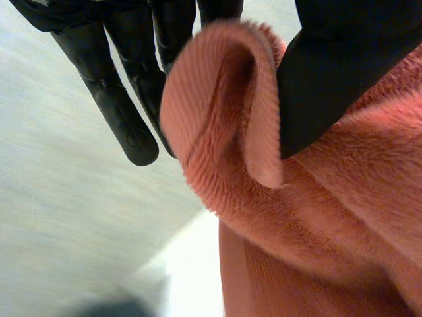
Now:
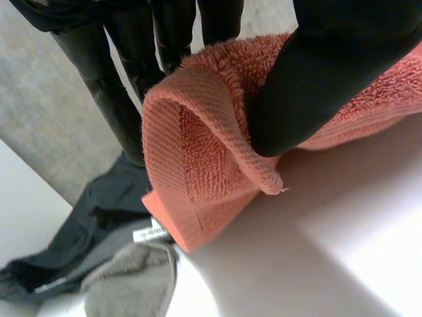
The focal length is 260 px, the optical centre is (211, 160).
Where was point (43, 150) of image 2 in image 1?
out of view
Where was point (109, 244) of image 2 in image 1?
out of view
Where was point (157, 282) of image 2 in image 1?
out of view
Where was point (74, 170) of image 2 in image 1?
out of view
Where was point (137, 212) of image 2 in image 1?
out of view
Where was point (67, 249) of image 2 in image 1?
out of view
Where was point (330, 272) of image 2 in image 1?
out of view
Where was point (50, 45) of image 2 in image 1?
out of view
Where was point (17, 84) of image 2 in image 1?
out of view
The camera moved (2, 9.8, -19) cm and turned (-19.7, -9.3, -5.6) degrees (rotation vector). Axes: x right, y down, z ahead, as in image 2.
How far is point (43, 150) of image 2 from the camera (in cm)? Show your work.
In image 1: out of view, so can't triangulate
Depth ≈ 64.5 cm
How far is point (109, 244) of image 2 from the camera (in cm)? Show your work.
In image 1: out of view, so can't triangulate
Depth ≈ 32.1 cm
